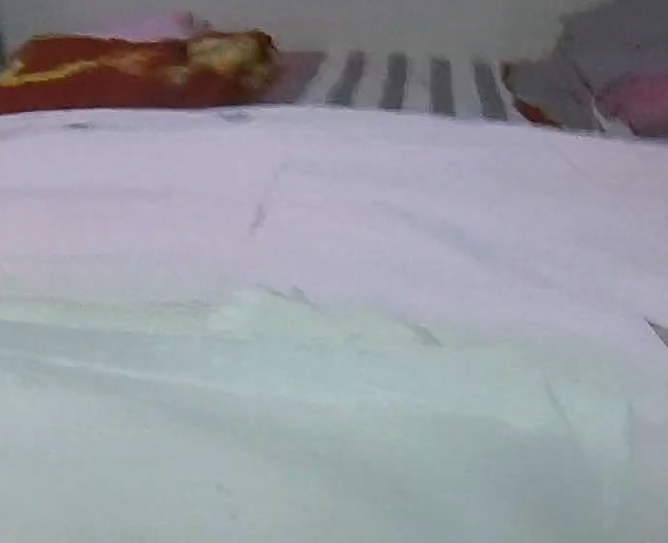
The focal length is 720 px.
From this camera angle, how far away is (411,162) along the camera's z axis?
15.33 inches

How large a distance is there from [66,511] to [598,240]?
0.843 ft

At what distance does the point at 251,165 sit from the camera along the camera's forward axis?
0.383 m

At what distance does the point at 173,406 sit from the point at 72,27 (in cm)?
190.3

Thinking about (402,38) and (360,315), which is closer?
(360,315)

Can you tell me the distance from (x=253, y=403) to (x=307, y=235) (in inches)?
4.43

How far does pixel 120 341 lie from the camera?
0.247m

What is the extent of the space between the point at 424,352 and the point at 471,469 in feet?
0.183

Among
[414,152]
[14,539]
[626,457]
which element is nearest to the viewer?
[14,539]

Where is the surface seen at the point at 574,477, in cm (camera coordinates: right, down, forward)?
(6.9, 5.8, 19.3)

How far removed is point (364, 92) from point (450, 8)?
1.489 ft

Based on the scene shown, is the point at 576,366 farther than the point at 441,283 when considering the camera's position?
No

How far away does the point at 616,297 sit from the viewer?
28.0cm

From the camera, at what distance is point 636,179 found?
391 millimetres

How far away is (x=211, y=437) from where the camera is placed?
205 mm

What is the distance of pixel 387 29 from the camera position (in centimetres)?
178.9

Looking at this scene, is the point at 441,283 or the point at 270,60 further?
the point at 270,60

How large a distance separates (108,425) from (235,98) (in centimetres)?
109.2

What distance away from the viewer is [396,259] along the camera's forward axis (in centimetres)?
29.8

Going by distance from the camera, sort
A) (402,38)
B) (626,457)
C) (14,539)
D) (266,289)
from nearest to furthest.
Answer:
(14,539)
(626,457)
(266,289)
(402,38)

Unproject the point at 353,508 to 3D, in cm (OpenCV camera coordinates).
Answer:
(0.5, 6.2, 18.2)

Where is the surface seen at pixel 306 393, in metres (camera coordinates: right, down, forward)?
(-0.009, 0.038, 0.223)

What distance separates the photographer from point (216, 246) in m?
0.307
